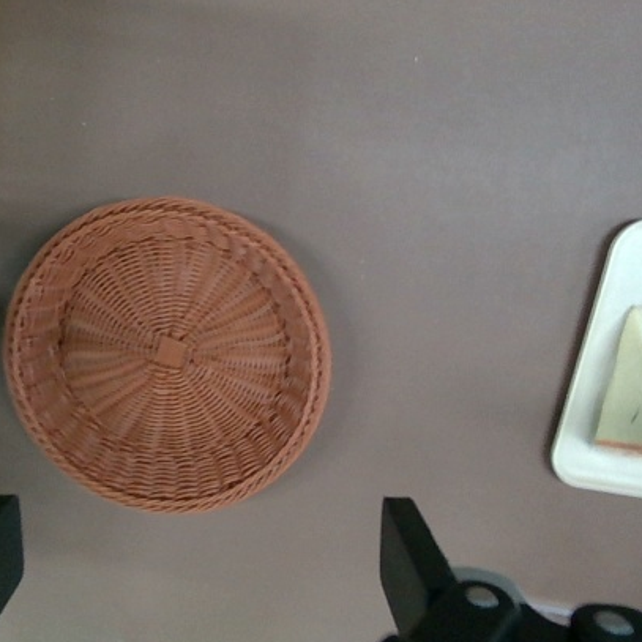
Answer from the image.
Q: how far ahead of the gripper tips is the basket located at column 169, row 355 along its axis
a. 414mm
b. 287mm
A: a
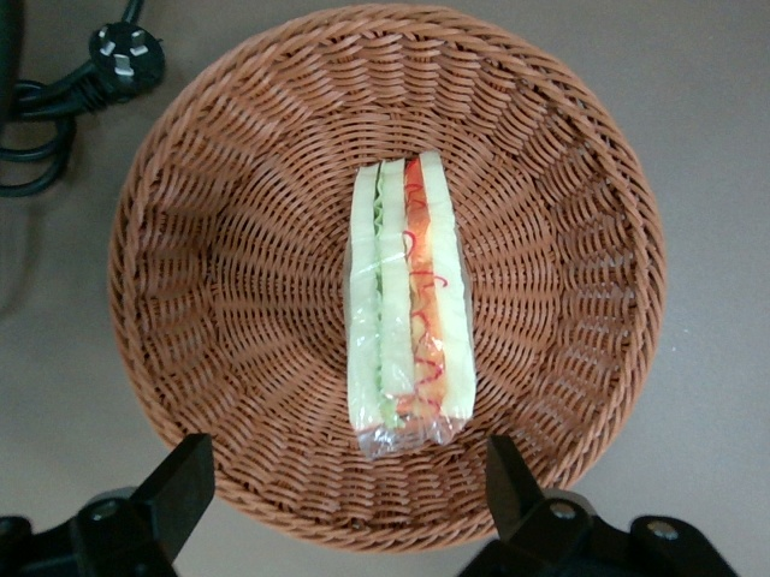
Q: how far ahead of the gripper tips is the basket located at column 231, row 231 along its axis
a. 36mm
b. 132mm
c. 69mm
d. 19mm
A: b
